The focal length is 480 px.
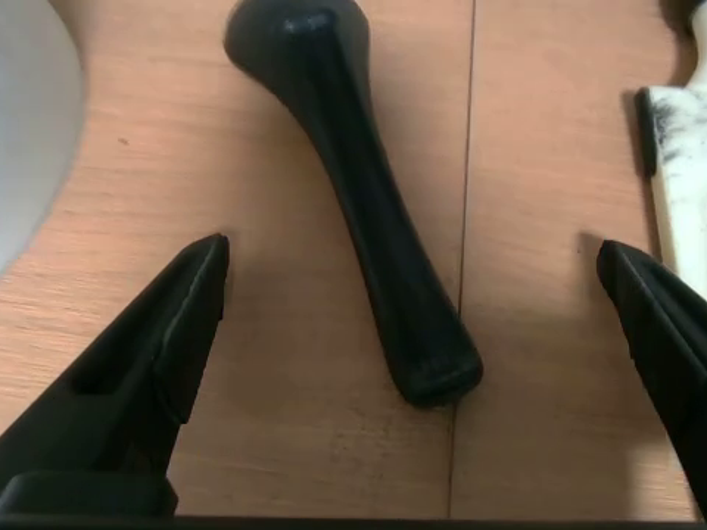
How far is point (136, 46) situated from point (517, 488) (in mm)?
185

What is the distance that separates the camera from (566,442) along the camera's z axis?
12.3 centimetres

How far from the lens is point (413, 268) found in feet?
0.415

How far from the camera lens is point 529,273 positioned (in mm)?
137

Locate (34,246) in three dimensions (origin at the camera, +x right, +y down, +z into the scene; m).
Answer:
(-0.094, -0.005, 0.148)

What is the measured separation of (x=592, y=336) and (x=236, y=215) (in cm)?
10.9

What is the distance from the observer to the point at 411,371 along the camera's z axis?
0.391 ft

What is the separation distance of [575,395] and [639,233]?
0.177ft

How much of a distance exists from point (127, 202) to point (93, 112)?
0.124 ft

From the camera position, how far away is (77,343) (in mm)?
135

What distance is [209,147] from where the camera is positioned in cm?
15.7

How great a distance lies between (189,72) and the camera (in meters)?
0.168

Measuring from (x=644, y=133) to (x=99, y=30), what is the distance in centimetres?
18.7

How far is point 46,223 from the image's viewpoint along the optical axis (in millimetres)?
151

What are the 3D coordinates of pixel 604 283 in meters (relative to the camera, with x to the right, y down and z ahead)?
(0.070, 0.005, 0.131)

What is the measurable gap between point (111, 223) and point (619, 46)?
0.583 feet

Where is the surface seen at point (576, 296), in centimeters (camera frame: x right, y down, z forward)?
(6.4, 0.9, 13.5)

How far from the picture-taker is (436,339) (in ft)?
0.393
